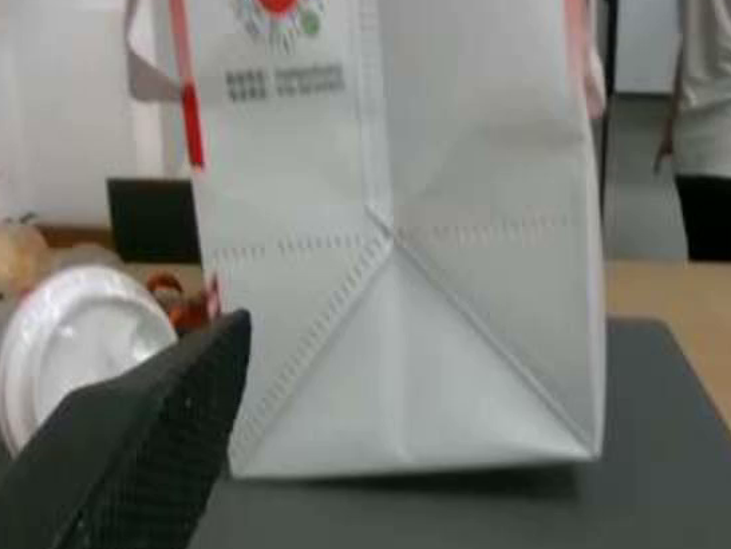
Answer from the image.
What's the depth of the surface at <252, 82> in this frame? Approx. 32.8cm.
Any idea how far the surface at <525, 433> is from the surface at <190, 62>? Approx. 21.2cm.
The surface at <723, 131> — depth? Approx. 150.1cm.
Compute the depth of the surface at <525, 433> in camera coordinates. Approx. 31.5cm.
